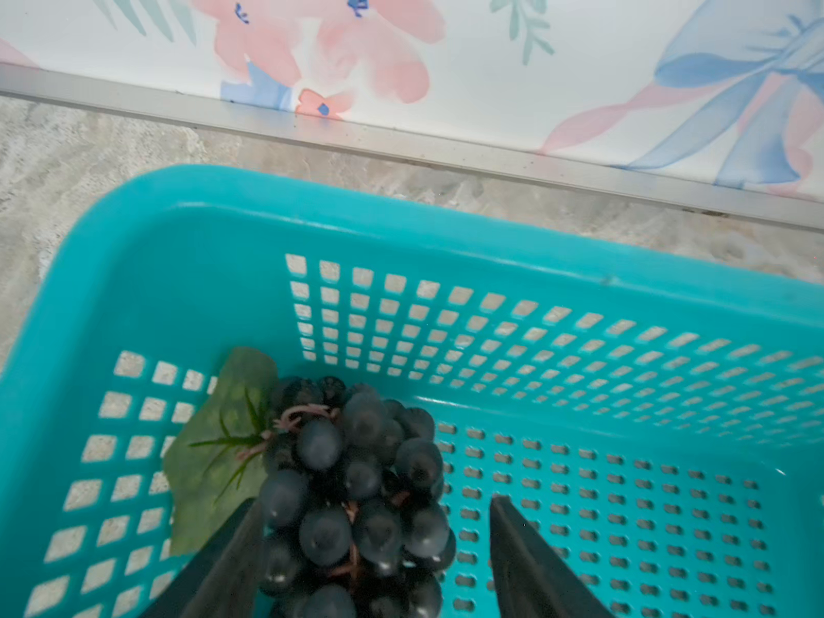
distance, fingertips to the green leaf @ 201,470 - 75 mm
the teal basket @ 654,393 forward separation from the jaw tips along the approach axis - 53 mm
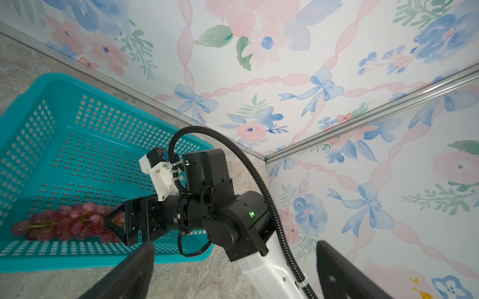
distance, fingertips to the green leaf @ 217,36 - 418 mm
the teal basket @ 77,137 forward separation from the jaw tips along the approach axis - 255 mm
